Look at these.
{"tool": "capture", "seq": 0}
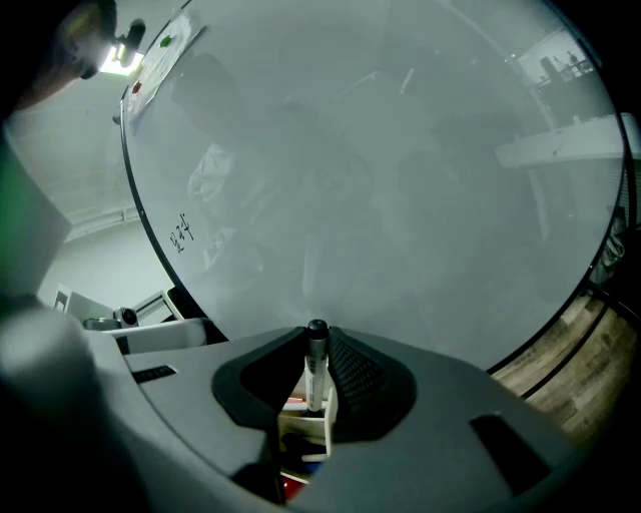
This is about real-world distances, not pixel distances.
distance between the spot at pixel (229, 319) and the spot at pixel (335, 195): 0.16 meters.
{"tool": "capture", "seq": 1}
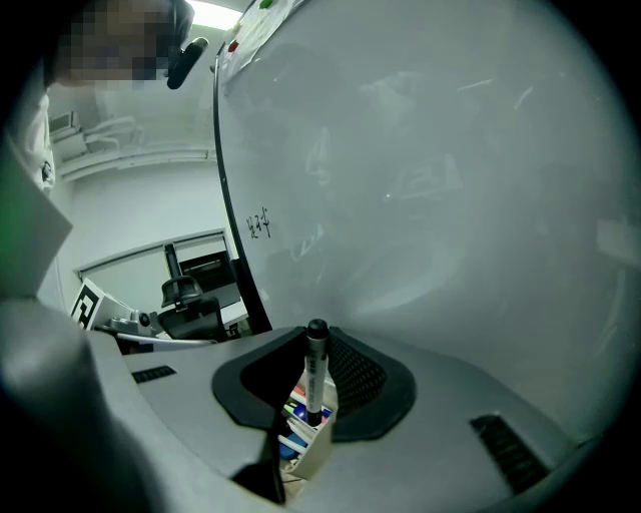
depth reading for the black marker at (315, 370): 0.10 meters.
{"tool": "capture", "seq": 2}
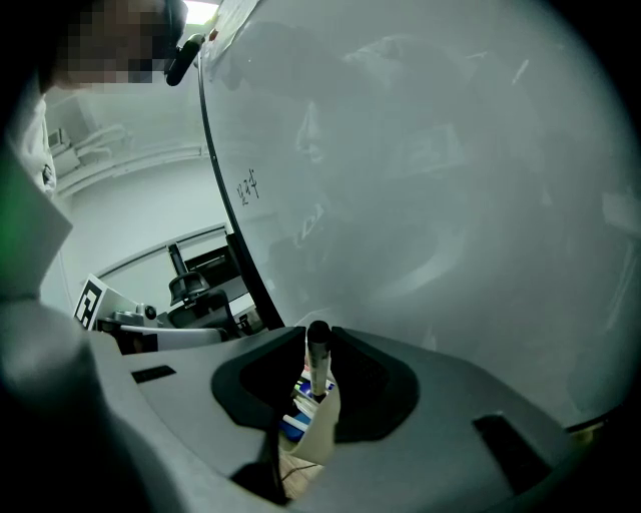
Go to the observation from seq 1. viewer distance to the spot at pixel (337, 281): 0.10 meters.
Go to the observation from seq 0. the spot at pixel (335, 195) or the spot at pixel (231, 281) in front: The spot at pixel (335, 195).
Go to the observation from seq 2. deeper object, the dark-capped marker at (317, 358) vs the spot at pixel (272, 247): The spot at pixel (272, 247).
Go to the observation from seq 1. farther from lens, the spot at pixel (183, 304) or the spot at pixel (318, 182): The spot at pixel (183, 304).
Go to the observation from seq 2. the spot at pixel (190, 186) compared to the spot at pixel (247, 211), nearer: The spot at pixel (247, 211).
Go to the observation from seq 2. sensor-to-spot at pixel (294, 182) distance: 0.10 meters.
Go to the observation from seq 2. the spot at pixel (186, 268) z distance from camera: 1.63 meters.
